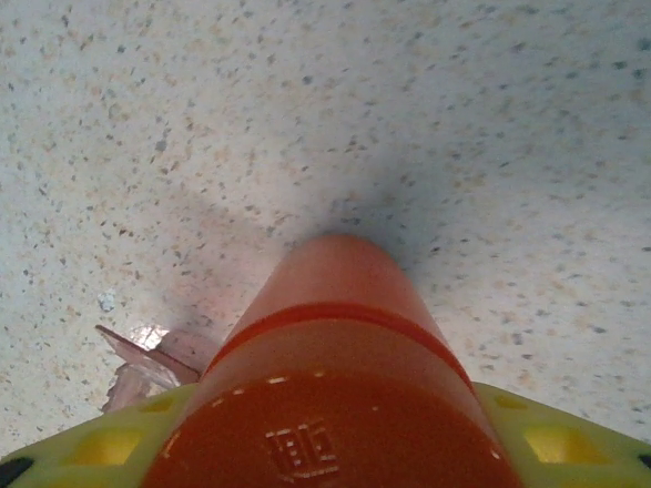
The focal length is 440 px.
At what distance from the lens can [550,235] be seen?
0.498 ft

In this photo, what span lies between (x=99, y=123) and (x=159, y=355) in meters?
0.097

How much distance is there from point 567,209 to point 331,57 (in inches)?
3.87

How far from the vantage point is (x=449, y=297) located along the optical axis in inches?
6.34

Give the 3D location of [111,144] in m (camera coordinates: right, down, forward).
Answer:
(-0.086, -0.040, 0.173)

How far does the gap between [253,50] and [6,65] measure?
10.5 centimetres

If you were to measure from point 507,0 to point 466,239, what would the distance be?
0.080 m

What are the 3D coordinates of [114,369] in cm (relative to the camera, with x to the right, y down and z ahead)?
(-9.3, 5.6, 19.0)

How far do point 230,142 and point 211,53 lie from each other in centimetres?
3.3

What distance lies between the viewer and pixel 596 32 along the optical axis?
0.458 ft

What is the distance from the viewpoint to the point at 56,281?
18.7 centimetres

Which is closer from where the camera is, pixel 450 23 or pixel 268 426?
pixel 268 426

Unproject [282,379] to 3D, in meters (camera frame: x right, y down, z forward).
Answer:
(-0.005, 0.017, 0.054)

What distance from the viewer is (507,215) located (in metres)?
0.153

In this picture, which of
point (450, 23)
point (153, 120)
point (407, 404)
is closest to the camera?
point (407, 404)

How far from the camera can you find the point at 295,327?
0.211ft

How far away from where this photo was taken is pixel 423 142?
154mm

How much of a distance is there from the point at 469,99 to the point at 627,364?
110mm

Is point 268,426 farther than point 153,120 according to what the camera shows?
No

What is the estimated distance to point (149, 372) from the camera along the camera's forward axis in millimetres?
176

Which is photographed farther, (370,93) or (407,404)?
(370,93)

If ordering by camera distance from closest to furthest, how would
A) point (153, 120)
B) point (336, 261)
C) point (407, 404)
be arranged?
point (407, 404) → point (336, 261) → point (153, 120)

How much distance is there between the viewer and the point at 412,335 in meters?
0.069
